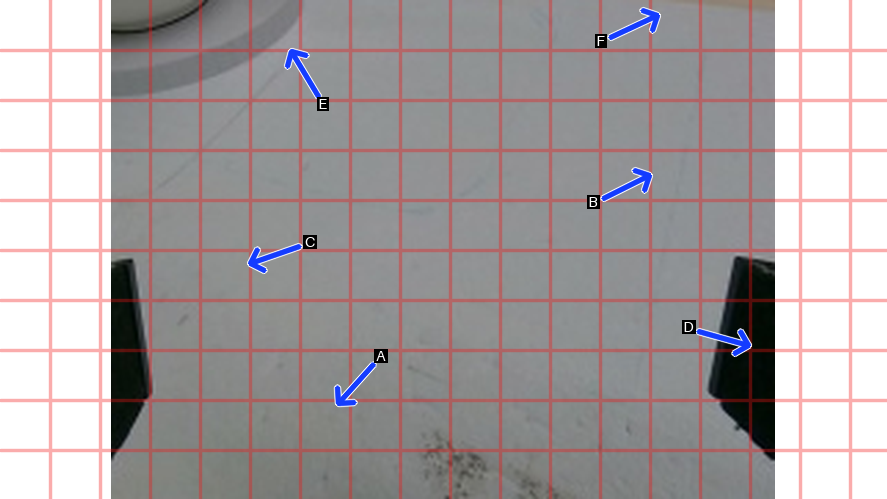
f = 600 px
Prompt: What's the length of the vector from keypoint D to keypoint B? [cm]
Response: approx 17 cm

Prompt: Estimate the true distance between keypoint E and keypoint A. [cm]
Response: Just about 22 cm.

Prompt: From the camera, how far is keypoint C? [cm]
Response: I'd say 22 cm.

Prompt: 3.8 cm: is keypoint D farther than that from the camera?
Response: Yes.

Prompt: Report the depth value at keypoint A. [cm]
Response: Approximately 18 cm.

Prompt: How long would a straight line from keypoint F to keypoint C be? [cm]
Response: Around 25 cm, point to point.

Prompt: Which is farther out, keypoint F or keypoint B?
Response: Keypoint F is more distant.

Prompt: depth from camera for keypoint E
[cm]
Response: Around 33 cm.

